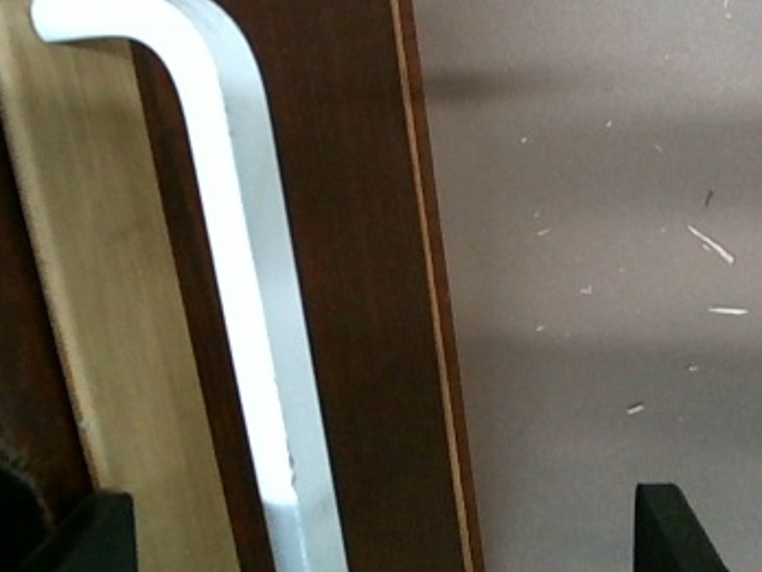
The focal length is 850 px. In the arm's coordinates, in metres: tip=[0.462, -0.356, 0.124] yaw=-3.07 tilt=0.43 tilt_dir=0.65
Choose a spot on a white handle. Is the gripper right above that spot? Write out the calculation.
White handle: at (202, 47)
Going straight down, the gripper lands at: (387, 514)
Gap right in the image ≈ -0.017 m
Gap up in the image ≈ 0.092 m
Image right, in the arm's axes = (cos(yaw), sin(yaw)) = (cos(-3.07), sin(-3.07)) = (-0.997, -0.072)
Image up, in the arm's axes = (-sin(yaw), cos(yaw)) = (0.072, -0.997)
Move = gap right * image right + gap up * image up = -0.017 * (-0.997, -0.072) + 0.092 * (0.072, -0.997) = (0.024, -0.090) m
New position = tip + move = (0.462, -0.356) + (0.024, -0.090) = (0.486, -0.446) m
Distance to move = sqrt(0.024^2 + (-0.090)^2) = 0.093 m
Lined up (within 0.02 m)? 0.093 >= 0.02, so no
